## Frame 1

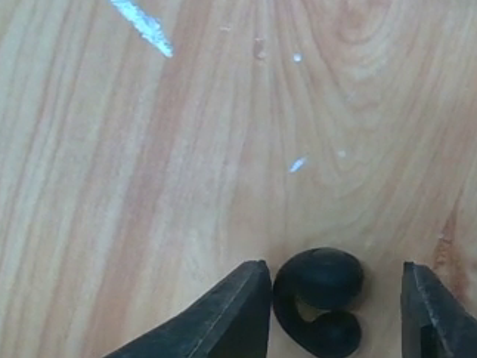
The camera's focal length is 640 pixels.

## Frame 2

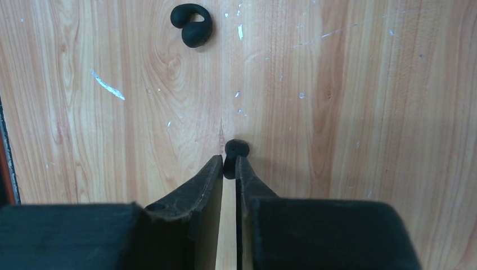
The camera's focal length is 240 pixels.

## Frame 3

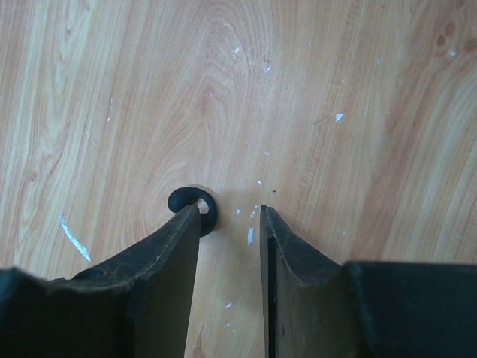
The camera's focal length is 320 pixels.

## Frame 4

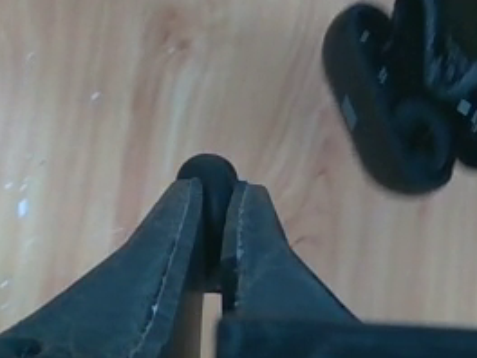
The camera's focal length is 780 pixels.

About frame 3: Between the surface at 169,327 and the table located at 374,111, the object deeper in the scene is the table located at 374,111.
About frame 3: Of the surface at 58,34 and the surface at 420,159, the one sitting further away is the surface at 58,34.
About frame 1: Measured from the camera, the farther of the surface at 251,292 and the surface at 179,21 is the surface at 179,21.
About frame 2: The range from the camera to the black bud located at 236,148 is 16cm.
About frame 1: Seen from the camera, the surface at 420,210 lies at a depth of 15cm.
